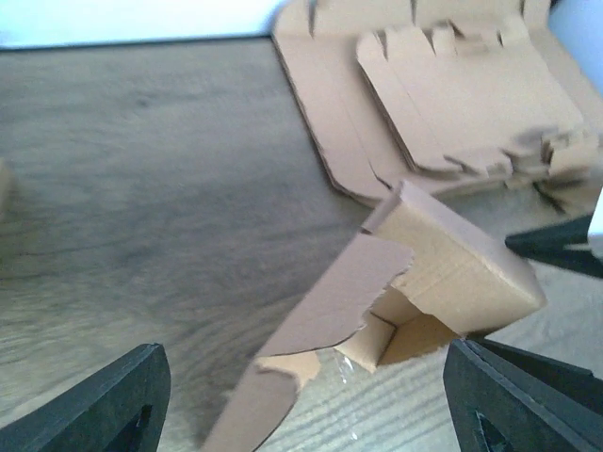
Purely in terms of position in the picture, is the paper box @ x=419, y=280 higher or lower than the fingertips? higher
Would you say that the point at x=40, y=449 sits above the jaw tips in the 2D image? no
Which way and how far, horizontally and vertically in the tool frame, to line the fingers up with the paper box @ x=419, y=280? 2.4 inches right and 1.5 inches down
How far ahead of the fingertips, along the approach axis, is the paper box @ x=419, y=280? 3.9 inches
